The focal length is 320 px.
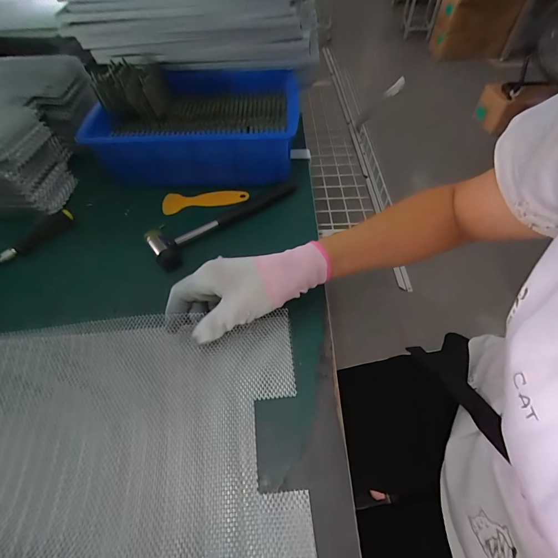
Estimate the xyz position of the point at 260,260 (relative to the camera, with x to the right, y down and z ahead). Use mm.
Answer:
(-18, -18, 318)

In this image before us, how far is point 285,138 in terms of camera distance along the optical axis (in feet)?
1.389

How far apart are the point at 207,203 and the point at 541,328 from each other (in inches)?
15.98

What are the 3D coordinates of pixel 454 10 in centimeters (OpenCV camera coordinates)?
(105.1, -160.6, 194.0)

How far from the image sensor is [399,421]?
46.8 centimetres

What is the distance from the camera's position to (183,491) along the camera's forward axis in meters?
0.265

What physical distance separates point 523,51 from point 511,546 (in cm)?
270.0

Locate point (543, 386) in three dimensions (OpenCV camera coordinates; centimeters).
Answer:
(18.6, 7.6, 22.8)

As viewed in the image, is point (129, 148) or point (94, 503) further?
point (129, 148)

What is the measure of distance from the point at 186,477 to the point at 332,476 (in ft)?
0.400

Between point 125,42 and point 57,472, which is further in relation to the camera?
point 125,42

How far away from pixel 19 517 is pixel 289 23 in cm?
61.9

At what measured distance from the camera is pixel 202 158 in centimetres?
46.8

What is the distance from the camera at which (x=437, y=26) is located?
2.058m

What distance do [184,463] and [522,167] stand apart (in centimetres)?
36.8

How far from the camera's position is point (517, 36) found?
75.26 inches

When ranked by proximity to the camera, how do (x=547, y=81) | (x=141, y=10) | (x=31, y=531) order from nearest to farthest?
(x=31, y=531) < (x=141, y=10) < (x=547, y=81)

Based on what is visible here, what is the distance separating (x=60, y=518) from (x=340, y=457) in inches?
8.81

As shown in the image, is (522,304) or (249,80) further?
(249,80)

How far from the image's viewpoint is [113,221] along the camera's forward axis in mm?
456

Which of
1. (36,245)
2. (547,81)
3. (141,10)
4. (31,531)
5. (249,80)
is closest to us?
(31,531)

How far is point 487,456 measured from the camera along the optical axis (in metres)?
0.322

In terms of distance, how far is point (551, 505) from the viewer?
0.681ft
